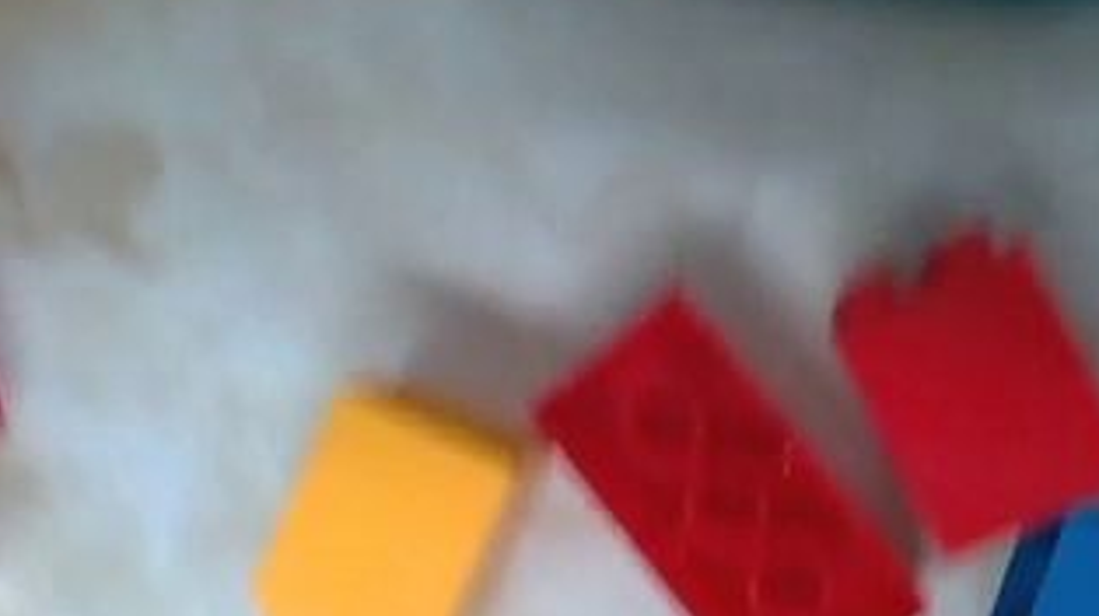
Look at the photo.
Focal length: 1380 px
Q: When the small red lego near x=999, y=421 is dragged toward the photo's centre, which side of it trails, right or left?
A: Right.
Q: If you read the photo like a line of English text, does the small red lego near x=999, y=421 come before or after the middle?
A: After.
